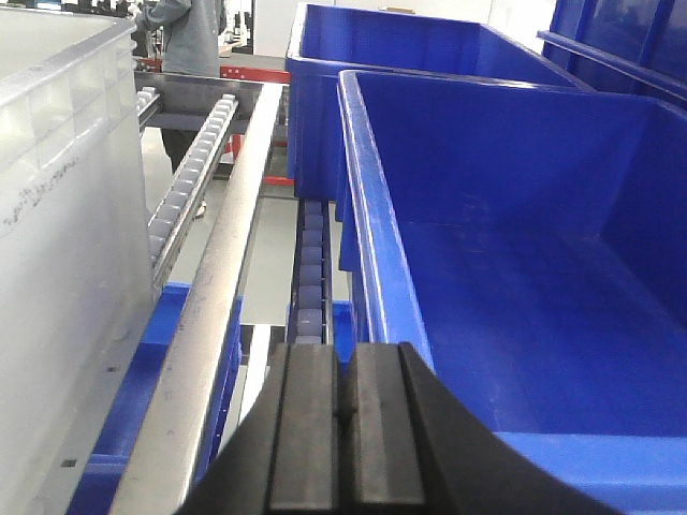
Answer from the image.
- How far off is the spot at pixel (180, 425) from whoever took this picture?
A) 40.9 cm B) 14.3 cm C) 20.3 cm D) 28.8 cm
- D) 28.8 cm
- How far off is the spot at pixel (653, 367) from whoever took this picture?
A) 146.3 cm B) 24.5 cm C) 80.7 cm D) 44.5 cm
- D) 44.5 cm
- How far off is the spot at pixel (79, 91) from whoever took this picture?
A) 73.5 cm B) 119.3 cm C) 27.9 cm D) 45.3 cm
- C) 27.9 cm
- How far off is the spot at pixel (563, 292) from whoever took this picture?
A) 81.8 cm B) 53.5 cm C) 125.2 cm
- B) 53.5 cm
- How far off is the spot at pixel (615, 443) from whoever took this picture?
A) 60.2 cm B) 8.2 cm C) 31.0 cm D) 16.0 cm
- D) 16.0 cm
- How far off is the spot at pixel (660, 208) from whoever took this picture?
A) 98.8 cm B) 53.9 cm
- B) 53.9 cm
